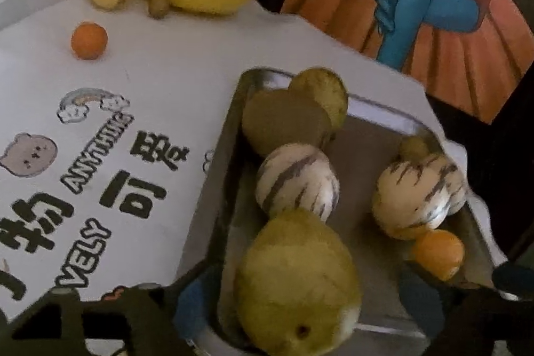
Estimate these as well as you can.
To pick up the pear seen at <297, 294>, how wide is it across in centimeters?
5.0 centimeters

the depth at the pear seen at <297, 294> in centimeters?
13.9 centimeters

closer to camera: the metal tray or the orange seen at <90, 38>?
The metal tray

